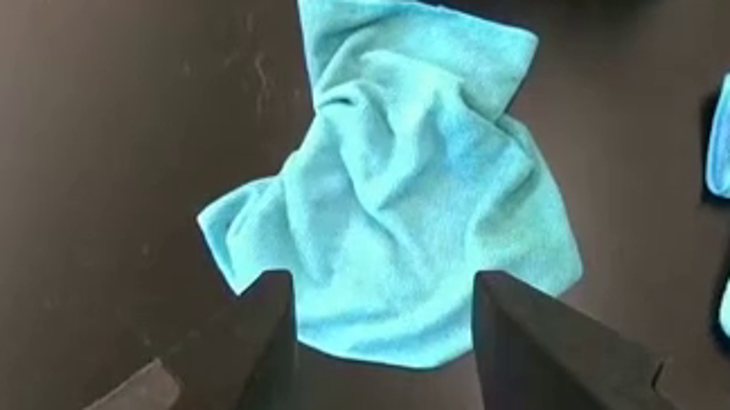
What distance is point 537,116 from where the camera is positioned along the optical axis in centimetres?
48.3

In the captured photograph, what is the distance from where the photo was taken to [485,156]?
459 millimetres

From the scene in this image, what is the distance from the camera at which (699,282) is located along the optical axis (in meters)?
0.452

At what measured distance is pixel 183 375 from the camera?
0.235 feet

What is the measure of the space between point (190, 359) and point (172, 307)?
0.409 metres

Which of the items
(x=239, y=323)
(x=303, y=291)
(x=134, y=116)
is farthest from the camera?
(x=134, y=116)

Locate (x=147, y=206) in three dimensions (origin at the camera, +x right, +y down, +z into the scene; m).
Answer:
(-0.147, 0.001, 0.484)

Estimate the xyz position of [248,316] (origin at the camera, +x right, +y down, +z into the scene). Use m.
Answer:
(-0.014, 0.013, 0.089)

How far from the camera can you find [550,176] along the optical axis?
0.466 m

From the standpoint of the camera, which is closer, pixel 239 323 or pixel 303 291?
pixel 239 323

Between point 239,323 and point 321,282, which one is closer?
point 239,323

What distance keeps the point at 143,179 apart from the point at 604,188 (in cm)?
30.2

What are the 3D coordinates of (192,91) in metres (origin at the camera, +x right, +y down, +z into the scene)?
(-0.121, -0.080, 0.502)

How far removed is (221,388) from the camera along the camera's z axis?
0.069 meters

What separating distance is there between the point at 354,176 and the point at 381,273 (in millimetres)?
62

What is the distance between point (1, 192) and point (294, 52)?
0.226m

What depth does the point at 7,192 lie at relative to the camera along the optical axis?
0.493 meters

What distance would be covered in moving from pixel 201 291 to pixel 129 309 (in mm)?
49

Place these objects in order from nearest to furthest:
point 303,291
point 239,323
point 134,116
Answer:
point 239,323 → point 303,291 → point 134,116

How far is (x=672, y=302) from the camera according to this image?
1.477ft

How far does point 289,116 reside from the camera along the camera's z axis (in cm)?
49.3

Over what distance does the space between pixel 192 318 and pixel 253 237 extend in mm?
68

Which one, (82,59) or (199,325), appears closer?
(199,325)
